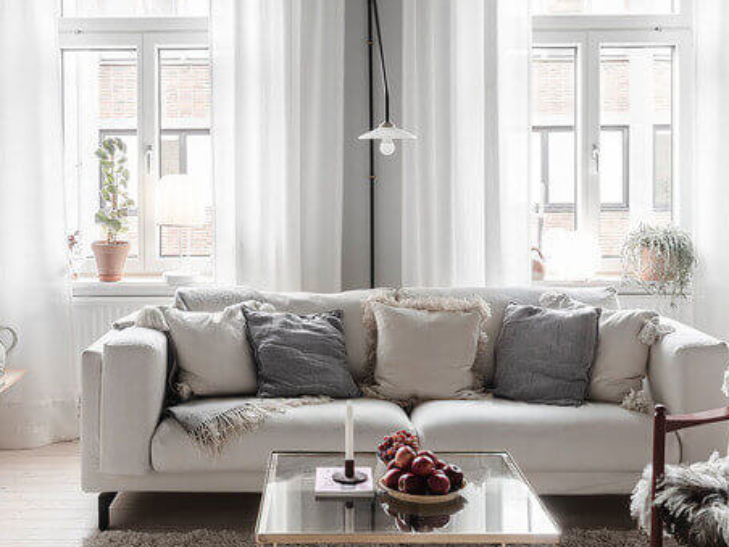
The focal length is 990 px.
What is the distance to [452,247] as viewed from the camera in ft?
16.0

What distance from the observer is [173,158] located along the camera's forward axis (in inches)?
203

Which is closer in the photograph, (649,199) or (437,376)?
(437,376)

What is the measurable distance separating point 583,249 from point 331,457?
2266 mm

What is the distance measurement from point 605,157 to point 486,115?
778 mm

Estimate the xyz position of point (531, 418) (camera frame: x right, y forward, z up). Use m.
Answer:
(0.61, 3.73, -0.52)

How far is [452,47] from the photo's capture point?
15.7ft

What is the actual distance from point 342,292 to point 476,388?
867mm

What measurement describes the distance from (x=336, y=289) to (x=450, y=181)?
767mm

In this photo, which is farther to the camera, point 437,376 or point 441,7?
point 441,7

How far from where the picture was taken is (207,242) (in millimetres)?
5177

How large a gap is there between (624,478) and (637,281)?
1.44m

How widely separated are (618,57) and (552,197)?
2.67ft

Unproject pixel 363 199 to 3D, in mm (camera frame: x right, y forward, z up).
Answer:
(-7, 4924, 374)

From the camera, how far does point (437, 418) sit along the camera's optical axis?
375 cm

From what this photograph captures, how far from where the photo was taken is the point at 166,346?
3936mm

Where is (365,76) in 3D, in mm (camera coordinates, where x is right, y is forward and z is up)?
(2, 4864, 980)

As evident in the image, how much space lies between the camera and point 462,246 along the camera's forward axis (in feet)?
16.0

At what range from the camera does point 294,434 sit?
368 cm

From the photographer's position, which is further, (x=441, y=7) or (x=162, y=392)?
(x=441, y=7)

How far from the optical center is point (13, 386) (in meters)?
4.86
